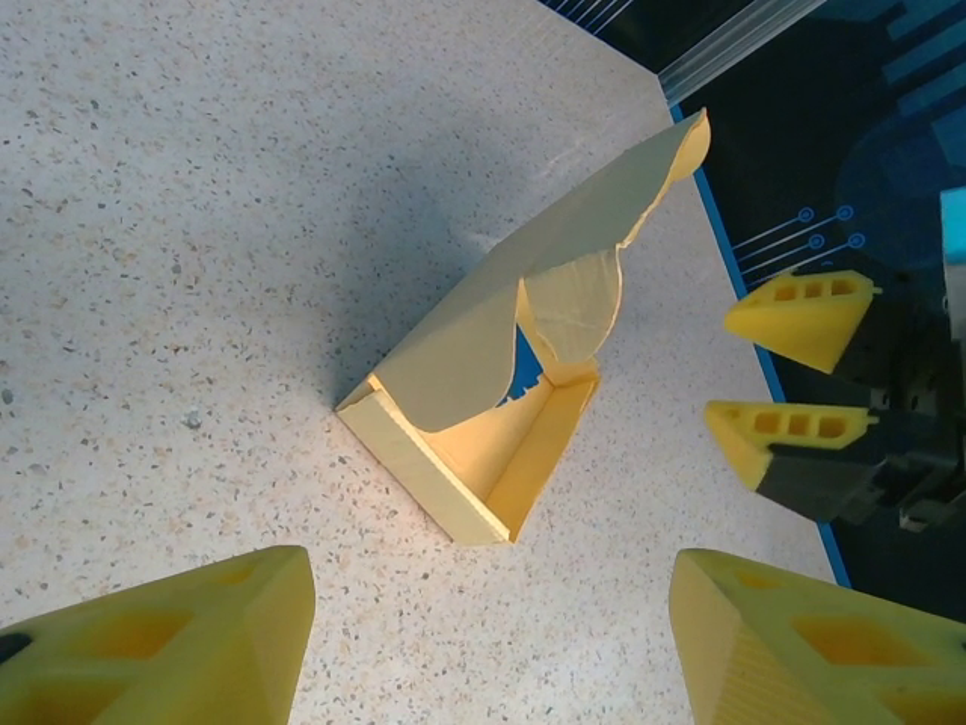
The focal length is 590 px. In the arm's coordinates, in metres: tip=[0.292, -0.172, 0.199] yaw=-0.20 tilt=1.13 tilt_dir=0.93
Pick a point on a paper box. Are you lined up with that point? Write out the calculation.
Paper box: at (471, 408)
Going straight down, the gripper lands at: (151, 625)
Gap right in the image ≈ 0.069 m
Gap up in the image ≈ 0.077 m
Image right, in the arm's axes = (cos(yaw), sin(yaw)) = (cos(-0.20), sin(-0.20)) = (0.980, -0.199)
Image up, in the arm's axes = (-sin(yaw), cos(yaw)) = (0.199, 0.980)
Move = gap right · image right + gap up · image up = 0.069 · (0.980, -0.199) + 0.077 · (0.199, 0.980) = (0.083, 0.062) m
Goal = tip + move = (0.292, -0.172) + (0.083, 0.062) = (0.375, -0.110) m
Distance to move = √(0.083² + 0.062²) = 0.104 m
Lined up (within 0.02 m)? 0.104 ≥ 0.02, so no
